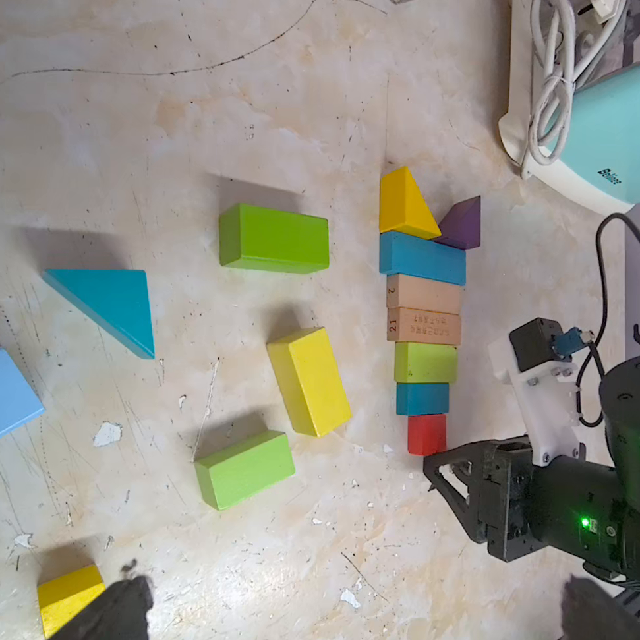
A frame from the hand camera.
[request] Should the dark green block near (269, 239) go down or up in the frame in order to reach the red cube near (428, 426)?
[reply] down
[request] To reach the dark green block near (269, 239), which way would the red cube near (428, 426) need to slide across the image, right or left?
[reply] left
